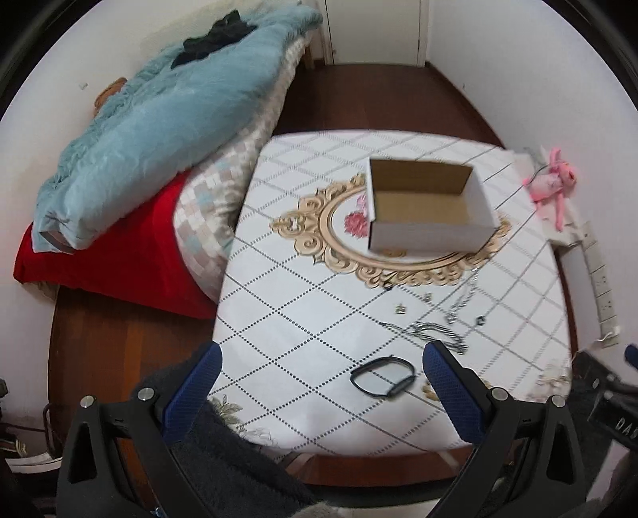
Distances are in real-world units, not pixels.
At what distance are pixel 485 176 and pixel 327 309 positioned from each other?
391 mm

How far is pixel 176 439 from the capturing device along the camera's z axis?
5.8 cm

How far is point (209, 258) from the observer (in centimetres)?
38.0

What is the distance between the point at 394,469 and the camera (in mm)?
510

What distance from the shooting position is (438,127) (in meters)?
1.077

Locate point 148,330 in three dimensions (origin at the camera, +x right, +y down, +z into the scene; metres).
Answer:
(-0.670, 0.233, 0.757)

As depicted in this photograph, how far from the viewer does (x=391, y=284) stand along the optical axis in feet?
1.013

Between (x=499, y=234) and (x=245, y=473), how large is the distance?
0.488 metres

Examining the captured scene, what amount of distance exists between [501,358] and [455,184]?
27.3cm

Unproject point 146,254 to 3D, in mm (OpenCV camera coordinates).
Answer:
(-329, -31, 378)

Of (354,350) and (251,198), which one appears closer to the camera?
(354,350)

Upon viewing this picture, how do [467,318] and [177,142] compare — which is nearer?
[467,318]

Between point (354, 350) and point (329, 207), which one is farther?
point (329, 207)

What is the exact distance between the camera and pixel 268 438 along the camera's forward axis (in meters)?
0.243

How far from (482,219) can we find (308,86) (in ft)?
5.612

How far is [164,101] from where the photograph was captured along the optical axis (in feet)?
1.081

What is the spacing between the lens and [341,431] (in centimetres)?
24.1

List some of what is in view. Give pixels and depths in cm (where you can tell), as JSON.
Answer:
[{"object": "open box", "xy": [429, 207], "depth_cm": 34.8}, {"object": "counter", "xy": [303, 303], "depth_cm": 31.2}, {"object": "band", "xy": [383, 375]}, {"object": "bedding", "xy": [160, 132], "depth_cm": 31.1}]
